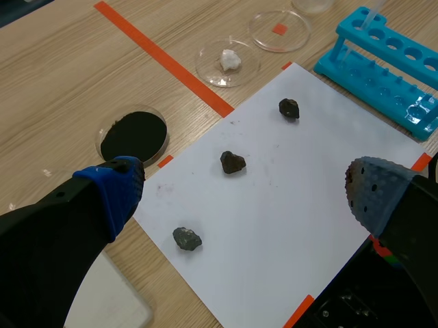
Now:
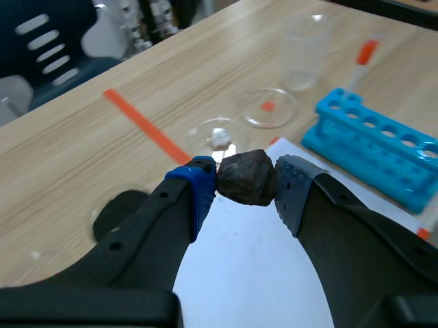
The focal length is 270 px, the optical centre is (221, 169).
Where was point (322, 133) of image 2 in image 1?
[337, 59]
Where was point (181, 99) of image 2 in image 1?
[185, 17]
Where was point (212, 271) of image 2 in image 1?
[227, 189]
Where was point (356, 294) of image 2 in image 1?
on the gripper
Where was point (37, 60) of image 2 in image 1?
out of view
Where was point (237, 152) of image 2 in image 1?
[247, 76]
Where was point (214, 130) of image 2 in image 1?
[224, 52]
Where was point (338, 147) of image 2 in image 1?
[352, 74]
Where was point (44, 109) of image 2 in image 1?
[26, 21]
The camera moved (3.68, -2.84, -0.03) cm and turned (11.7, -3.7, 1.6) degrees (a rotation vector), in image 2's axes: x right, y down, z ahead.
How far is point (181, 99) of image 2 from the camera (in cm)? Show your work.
In image 1: (185, 17)
Lens distortion: small
With the camera's turn undone = (185, 17) rotated by (-11.7, 3.7, -1.6) degrees = (202, 84)
Shift in x = 202 - 181 = 21 px
Pixels from centre = 202 - 221 = -19 px
Depth = (focal length * move right - pixels from centre * move ahead) / shift = (270 * 3.68 - (-19) * (-0.03)) / 21 = (993.6 - 0.57) / 21 = 993.03 / 21 = 47.3 cm
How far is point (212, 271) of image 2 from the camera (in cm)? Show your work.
In image 1: (227, 189)
Lens distortion: small
With the camera's turn undone = (227, 189) rotated by (-11.7, 3.7, -1.6) degrees = (246, 246)
Shift in x = 246 - 212 = 34 px
Pixels from centre = 246 - 221 = 25 px
Depth = (focal length * move right - pixels from centre * move ahead) / shift = (270 * 3.68 - 25 * (-0.03)) / 34 = (993.6 - (-0.75)) / 34 = 994.35 / 34 = 29.2 cm
